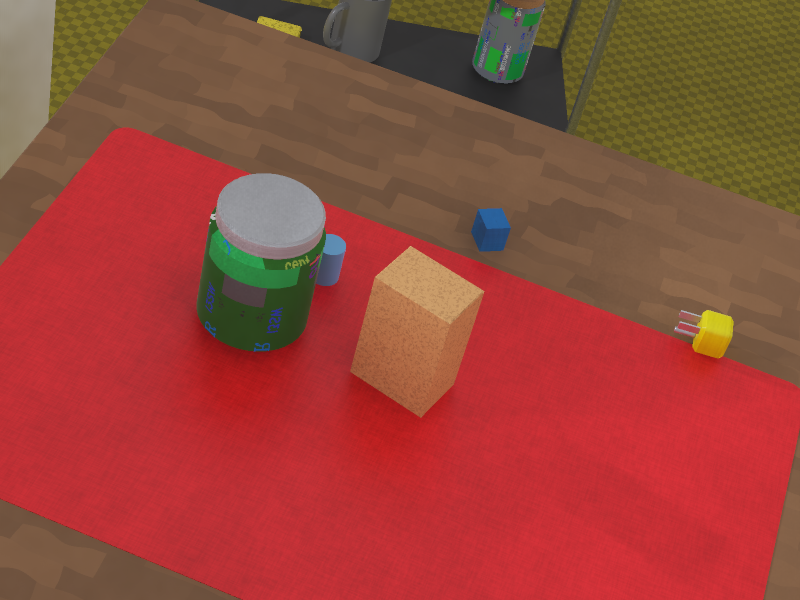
[request] I'm checking: the cylinder at <331, 260> further than 20 inches from the camera? Return a boolean.
[reply] True
[request] Estimate the camera's range to the jar at <261, 262>. In inches, please. A rough figure will do.
[reply] 43
[request] Is the surface at <268, 314> less than 56 inches from the camera? Return a boolean.
[reply] True
[request] If you stretched a string from the jar at <261, 262> straight to the charger at <707, 332>, how long would it be, in inches? A rough figure will do.
[reply] 14
